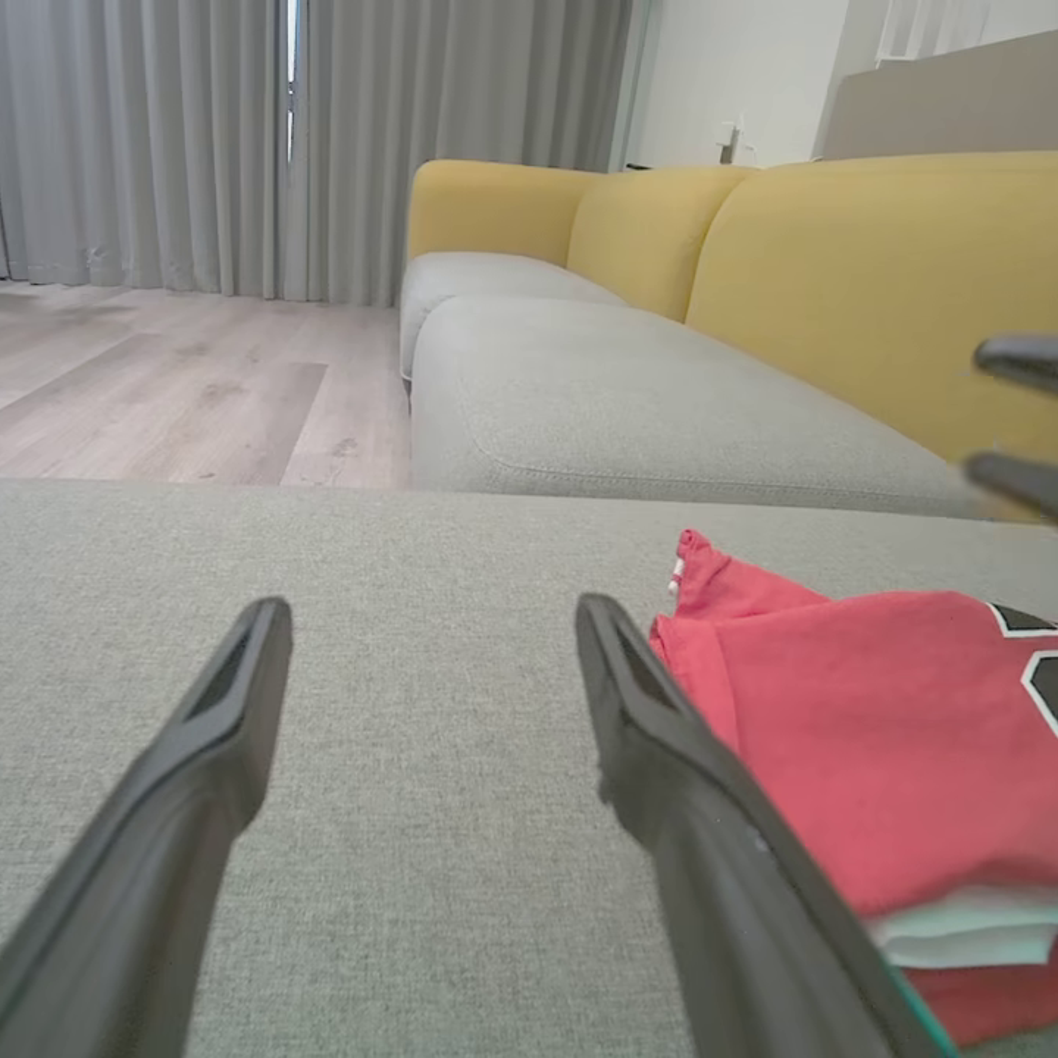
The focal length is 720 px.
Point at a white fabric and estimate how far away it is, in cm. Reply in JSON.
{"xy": [988, 927], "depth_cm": 17.1}
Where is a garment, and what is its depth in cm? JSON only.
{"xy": [974, 754], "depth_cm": 21.8}
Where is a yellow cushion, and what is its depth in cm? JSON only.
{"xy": [647, 210], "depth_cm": 184.6}
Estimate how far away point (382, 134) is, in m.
3.234
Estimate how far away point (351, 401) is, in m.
2.005
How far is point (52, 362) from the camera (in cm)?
211.2
